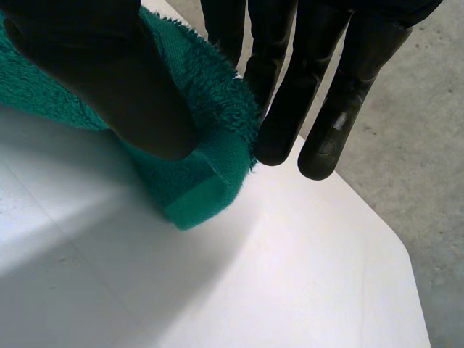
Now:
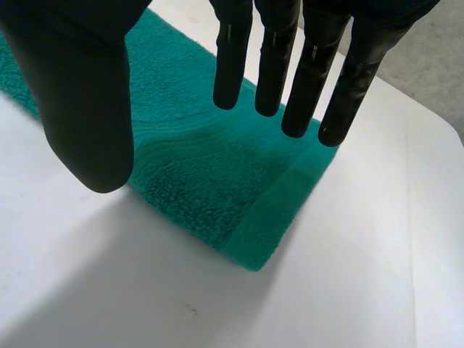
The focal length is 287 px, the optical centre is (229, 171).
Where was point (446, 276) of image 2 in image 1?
out of view
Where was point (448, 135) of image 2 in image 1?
[401, 260]
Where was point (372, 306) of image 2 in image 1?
out of view
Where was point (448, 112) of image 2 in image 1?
[403, 230]
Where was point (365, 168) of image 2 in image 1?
[318, 333]
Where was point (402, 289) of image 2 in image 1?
out of view
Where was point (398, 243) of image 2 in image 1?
out of view
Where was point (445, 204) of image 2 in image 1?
out of view
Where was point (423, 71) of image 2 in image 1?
[385, 186]
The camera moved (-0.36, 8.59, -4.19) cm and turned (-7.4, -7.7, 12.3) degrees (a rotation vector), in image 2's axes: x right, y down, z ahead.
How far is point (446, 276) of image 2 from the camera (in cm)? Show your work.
Match in image 1: out of view, so can't triangulate
Depth by eye ≈ 22.6 cm
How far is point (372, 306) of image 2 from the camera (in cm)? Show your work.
Match in image 1: out of view, so can't triangulate
Depth by eye ≈ 17.6 cm
